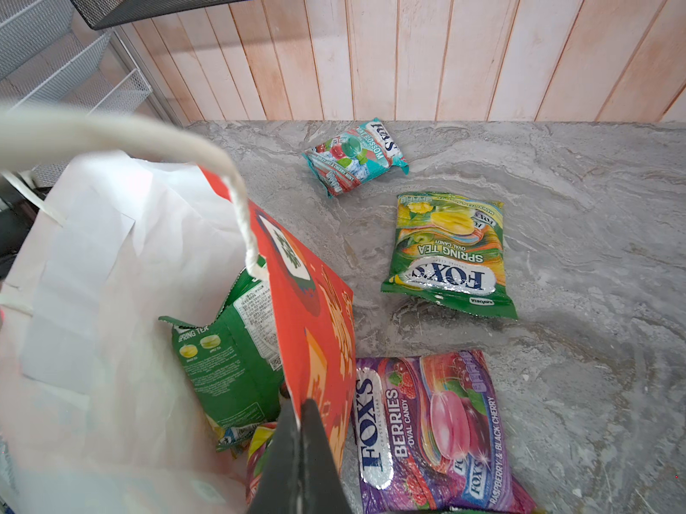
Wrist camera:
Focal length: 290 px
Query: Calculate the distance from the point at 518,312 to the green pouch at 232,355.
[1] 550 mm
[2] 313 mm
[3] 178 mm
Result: [2] 313 mm
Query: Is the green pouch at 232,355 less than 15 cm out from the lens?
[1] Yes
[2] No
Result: [2] No
